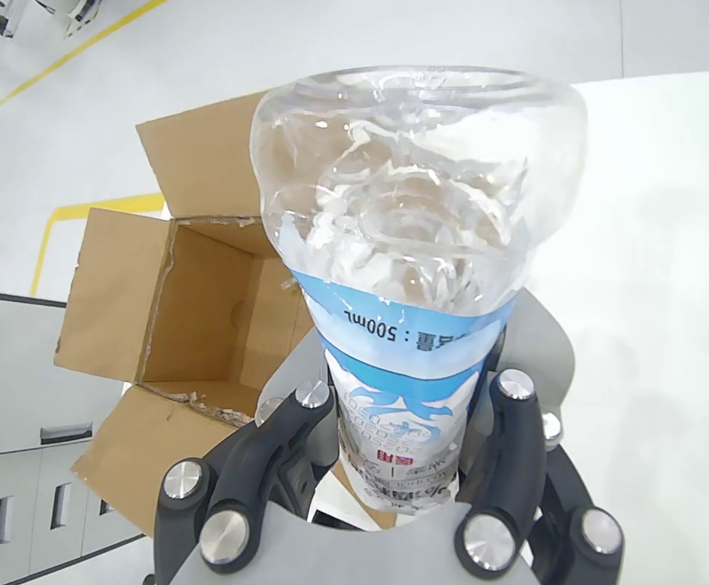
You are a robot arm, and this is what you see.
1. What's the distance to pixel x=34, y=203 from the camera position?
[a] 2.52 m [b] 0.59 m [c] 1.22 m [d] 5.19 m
a
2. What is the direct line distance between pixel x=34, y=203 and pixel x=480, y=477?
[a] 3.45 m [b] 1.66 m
a
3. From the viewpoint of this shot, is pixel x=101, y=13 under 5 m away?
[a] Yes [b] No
a
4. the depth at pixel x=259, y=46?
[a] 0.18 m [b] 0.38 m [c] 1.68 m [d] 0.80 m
c
